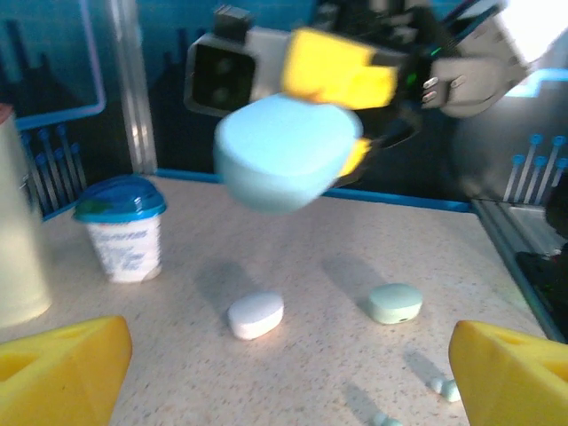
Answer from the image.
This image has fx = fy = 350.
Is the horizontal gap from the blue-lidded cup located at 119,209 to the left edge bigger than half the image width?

no

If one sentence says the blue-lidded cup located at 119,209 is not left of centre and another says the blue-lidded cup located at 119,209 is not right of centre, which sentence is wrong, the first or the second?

the first

